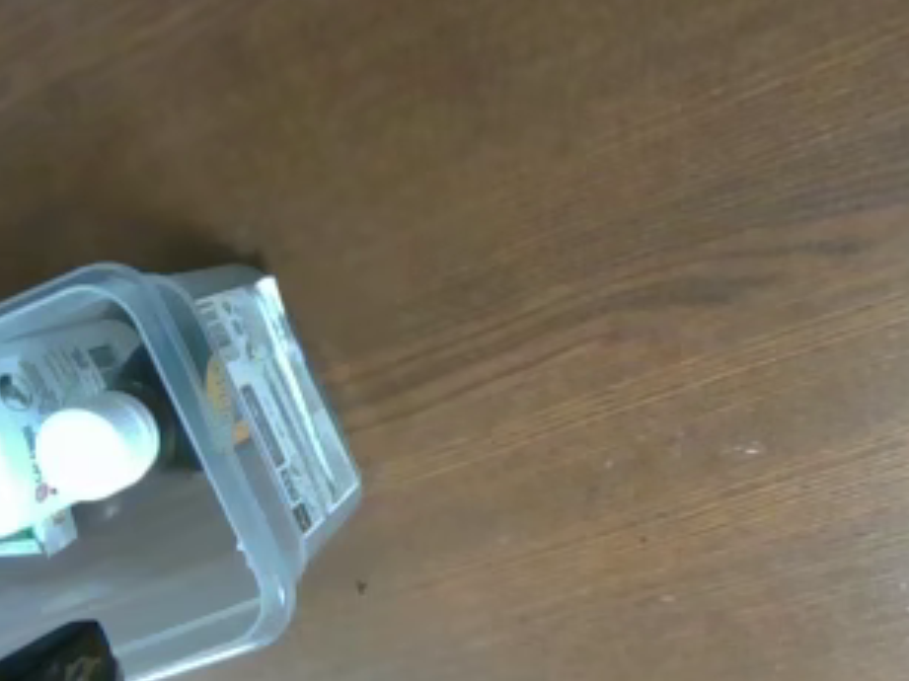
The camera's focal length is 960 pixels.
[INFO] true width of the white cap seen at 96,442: 36 mm
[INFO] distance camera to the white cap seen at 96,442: 285 mm
